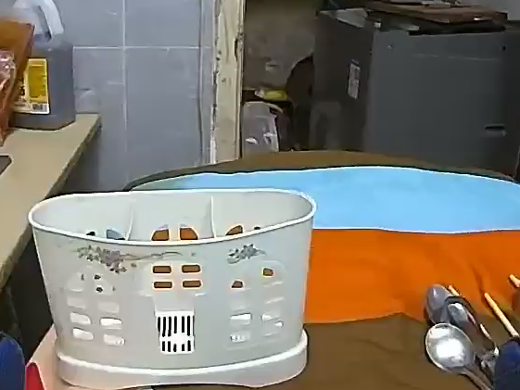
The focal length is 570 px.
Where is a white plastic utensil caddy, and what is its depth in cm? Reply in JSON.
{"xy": [164, 283], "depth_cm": 34.4}
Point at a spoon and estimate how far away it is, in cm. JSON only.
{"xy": [447, 346], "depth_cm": 40.7}
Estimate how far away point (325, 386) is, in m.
0.385
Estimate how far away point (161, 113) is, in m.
1.009
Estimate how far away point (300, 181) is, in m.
0.702
